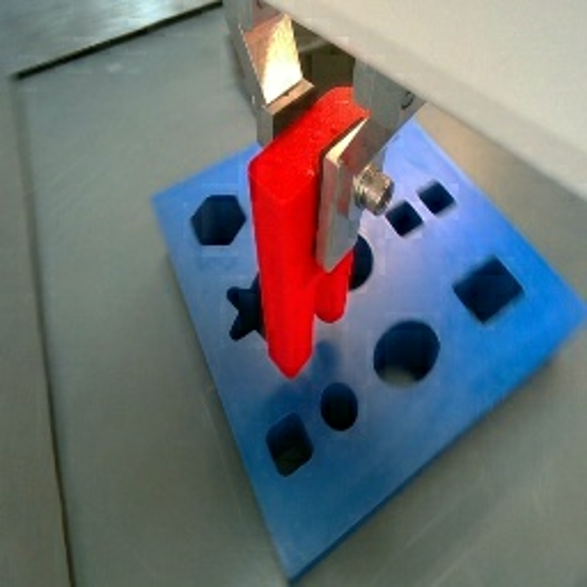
Would you say the spot at pixel column 308, row 528 or the spot at pixel column 322, row 253 is farther from the camera?
the spot at pixel column 308, row 528
Straight-line distance, the spot at pixel column 374, row 407 to the spot at pixel column 168, row 317? I need it in mm.
178mm
The spot at pixel column 374, row 407 or the spot at pixel column 368, row 33: which one is nearer the camera?
the spot at pixel column 368, row 33
What depth would a depth sensor at the camera report for the spot at pixel column 168, row 317? I need it in mm.
299mm
